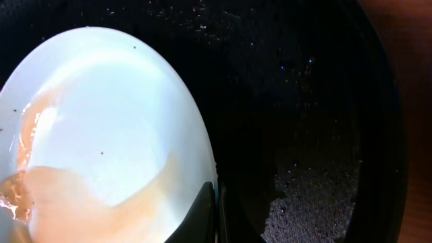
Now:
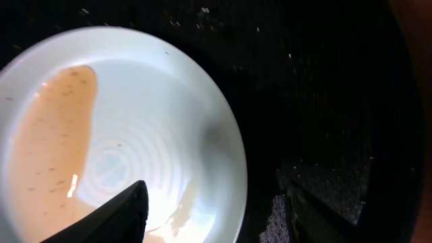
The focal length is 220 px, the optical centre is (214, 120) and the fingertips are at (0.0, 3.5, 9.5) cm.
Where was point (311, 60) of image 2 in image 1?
[302, 71]
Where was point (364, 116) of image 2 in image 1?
[352, 122]
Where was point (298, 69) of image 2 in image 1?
[290, 80]
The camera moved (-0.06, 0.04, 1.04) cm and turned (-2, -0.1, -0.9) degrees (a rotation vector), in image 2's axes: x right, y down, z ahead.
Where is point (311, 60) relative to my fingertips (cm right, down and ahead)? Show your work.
In image 1: (302, 71)
Lens distortion: small
With the camera's turn undone = (302, 71) rotated by (2, 0.1, 0.9) degrees = (304, 64)
Parallax in x = 304 - 311 = -7 px, too small to triangulate
Estimated depth ≈ 14.4 cm
Right of the camera = (x - centre x) × depth / focal length = (311 - 214) × 14.4 / 220 = 6.3 cm
Down from the camera = (y - centre y) × depth / focal length = (60 - 120) × 14.4 / 220 = -3.9 cm
From the fingertips = (right, down, depth) - fingertips = (6.3, -3.9, 14.4) - (0.0, 3.5, 9.5) = (6.3, -7.4, 4.9) cm
Between the fingers? no
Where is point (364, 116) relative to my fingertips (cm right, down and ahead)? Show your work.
In image 1: (352, 122)
Lens distortion: small
With the camera's turn undone = (352, 122) rotated by (2, 0.1, 0.9) degrees = (353, 116)
Parallax in x = 353 - 364 = -11 px
Pixels from centre = 353 - 214 = 139 px
Depth = (focal length × move right - pixels from centre × move ahead) / parallax = (220 × (-0.06) - 139 × 1.04) / (-11) = (-13.2 - 144.56) / (-11) = -157.76 / (-11) = 14.3 cm
Right of the camera ≈ 9.9 cm
Down from the camera ≈ -0.3 cm
From the fingertips = (right, down, depth) - fingertips = (9.9, -0.3, 14.3) - (0.0, 3.5, 9.5) = (9.9, -3.8, 4.8) cm
Between the fingers? no
